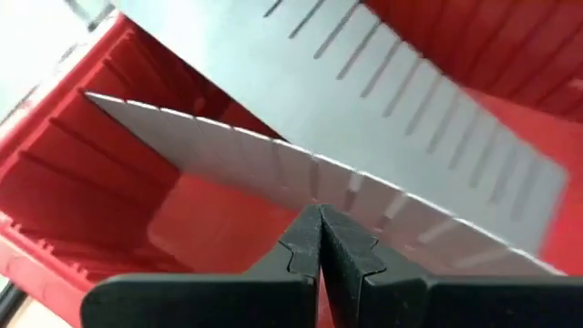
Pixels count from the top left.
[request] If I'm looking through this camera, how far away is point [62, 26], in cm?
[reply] 170.8 centimeters.
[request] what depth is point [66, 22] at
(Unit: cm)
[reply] 172.4 centimeters.
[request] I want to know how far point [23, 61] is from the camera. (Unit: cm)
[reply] 162.4 centimeters.
